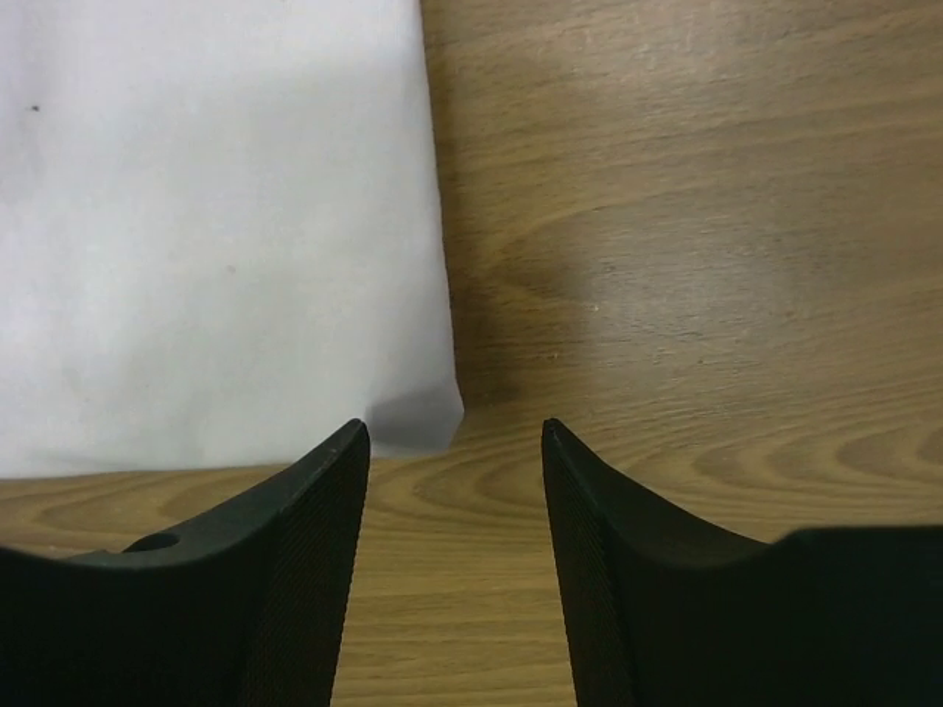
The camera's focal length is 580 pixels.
(1) left or right of the jaws: the white cloth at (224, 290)
Solution: left
(2) would 15 millimetres of forward travel leave the gripper short of the white cloth
Yes or no?
Solution: yes
